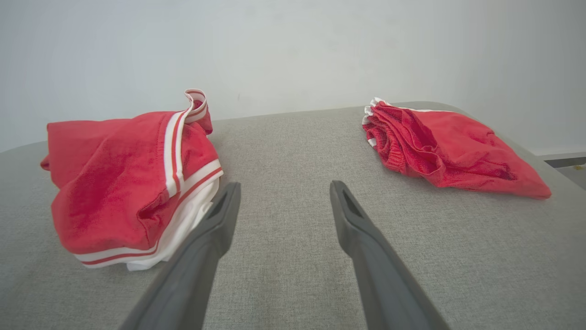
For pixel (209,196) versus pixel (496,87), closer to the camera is pixel (209,196).
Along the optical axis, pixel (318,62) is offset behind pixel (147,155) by 34.9 centimeters.
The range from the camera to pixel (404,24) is 50.0 centimeters.
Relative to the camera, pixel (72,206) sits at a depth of 16.0 centimeters.
